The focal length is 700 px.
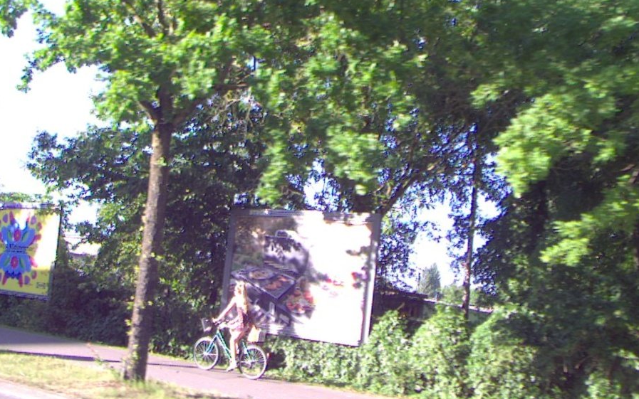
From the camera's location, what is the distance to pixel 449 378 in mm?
13330

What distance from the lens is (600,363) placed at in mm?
12553

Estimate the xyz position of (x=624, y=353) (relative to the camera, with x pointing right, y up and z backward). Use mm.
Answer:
(5092, -2534, -12368)

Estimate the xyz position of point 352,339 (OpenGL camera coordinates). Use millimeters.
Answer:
(718, -2981, -15510)

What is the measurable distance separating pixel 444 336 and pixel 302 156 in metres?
6.57

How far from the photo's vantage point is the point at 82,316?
62.1 ft

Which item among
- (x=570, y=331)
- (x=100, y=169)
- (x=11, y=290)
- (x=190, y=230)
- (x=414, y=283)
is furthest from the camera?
(x=414, y=283)

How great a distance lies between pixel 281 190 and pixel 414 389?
23.5 feet

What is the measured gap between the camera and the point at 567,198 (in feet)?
48.8

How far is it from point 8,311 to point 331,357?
11609 mm

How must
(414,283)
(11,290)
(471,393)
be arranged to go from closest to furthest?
1. (471,393)
2. (11,290)
3. (414,283)

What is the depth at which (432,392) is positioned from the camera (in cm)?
1350

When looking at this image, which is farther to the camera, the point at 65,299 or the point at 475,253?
the point at 475,253

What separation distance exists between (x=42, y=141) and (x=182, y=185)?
3.92 m

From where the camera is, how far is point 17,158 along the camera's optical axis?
18.5 meters

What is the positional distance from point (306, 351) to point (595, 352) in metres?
6.15

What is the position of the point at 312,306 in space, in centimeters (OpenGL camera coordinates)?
(-18, -236, -1608)

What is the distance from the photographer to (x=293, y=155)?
8223mm

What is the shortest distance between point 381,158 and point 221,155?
11.4 m

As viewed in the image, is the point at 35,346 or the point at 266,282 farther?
the point at 266,282

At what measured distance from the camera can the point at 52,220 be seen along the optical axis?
67.4 feet

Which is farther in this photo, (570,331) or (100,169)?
(100,169)

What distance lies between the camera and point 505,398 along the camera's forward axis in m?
13.0
